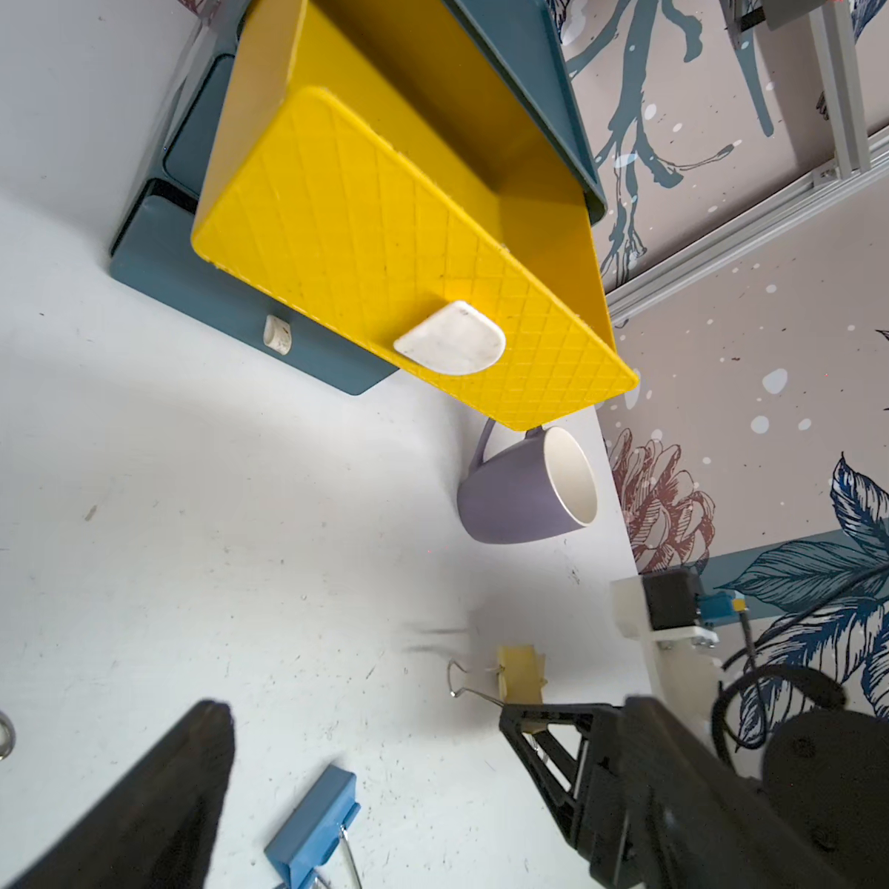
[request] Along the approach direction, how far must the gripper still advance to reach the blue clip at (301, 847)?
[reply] Close to 7 centimetres.
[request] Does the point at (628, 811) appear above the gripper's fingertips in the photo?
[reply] No.
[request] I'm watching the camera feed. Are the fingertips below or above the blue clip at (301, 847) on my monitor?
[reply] In the image, the fingertips are above the blue clip at (301, 847).
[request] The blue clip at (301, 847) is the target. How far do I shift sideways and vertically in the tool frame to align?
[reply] Move the gripper 6 centimetres left and 19 centimetres down.
